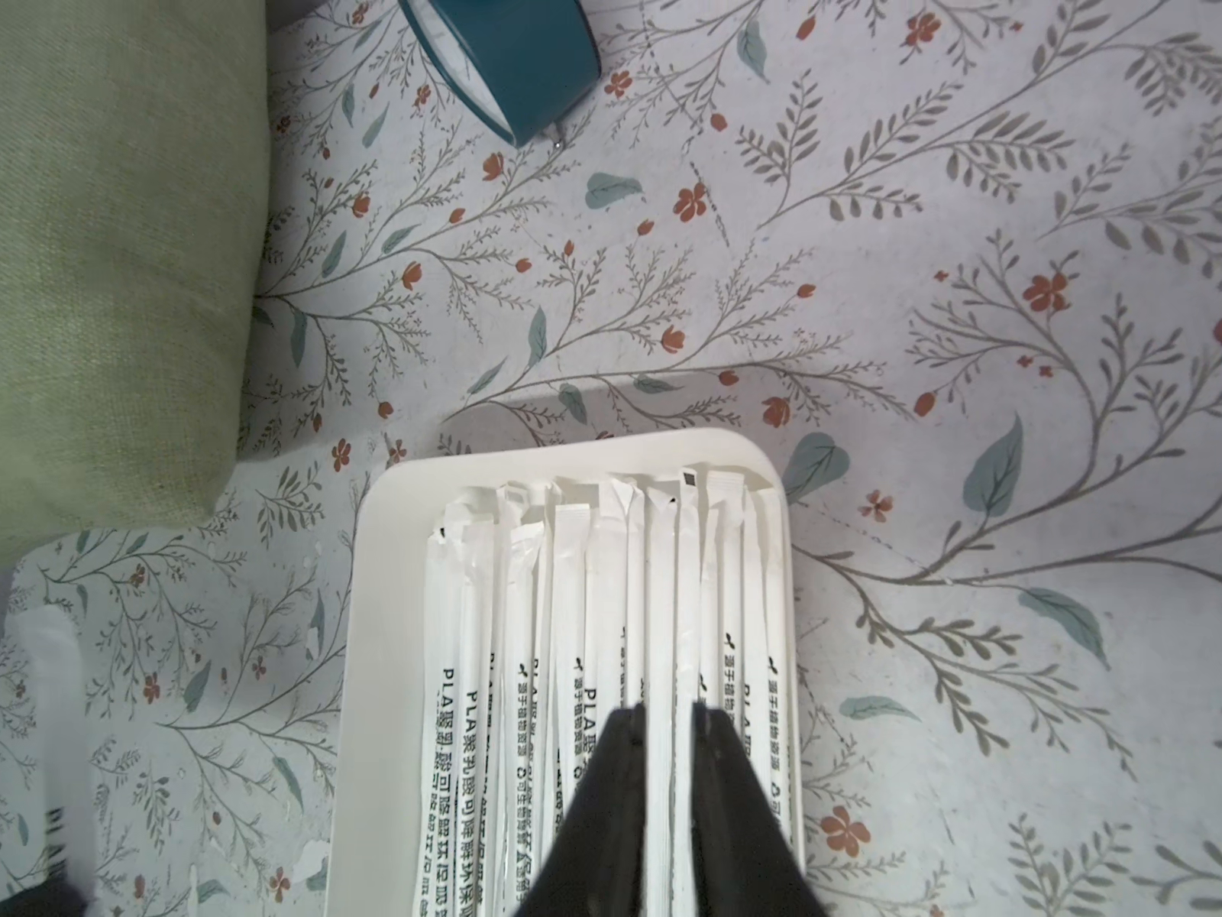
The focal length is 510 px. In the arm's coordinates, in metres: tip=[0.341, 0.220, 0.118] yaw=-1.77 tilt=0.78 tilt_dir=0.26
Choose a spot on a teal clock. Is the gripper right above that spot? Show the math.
Teal clock: pixel (516, 59)
Where the gripper would land: (668, 742)
Offset right in the image ≈ -0.091 m
Offset up in the image ≈ 0.228 m
Image right, in the arm's axes = (cos(yaw), sin(yaw)) = (cos(-1.77), sin(-1.77)) = (-0.198, -0.980)
Image up, in the arm's axes = (-sin(yaw), cos(yaw)) = (0.980, -0.198)
Move = offset right × image right + offset up × image up = -0.091 × (-0.198, -0.980) + 0.228 × (0.980, -0.198) = (0.241, 0.044) m
Target = tip + move = (0.341, 0.220) + (0.241, 0.044) = (0.582, 0.264) m
Distance to move = √(0.241² + 0.044²) = 0.245 m
Lined up (within 0.02 m)? 0.245 ≥ 0.02, so no
